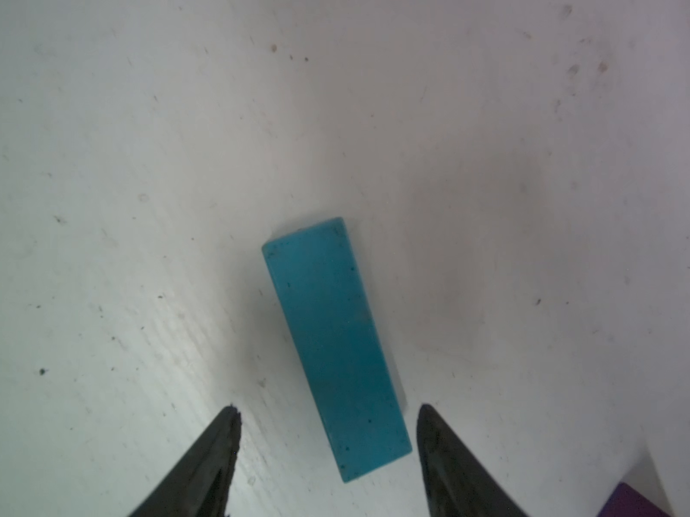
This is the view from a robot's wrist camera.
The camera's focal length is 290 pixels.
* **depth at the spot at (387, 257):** 118 mm
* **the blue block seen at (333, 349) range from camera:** 105 mm
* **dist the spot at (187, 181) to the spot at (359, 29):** 80 mm
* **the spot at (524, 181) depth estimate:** 127 mm
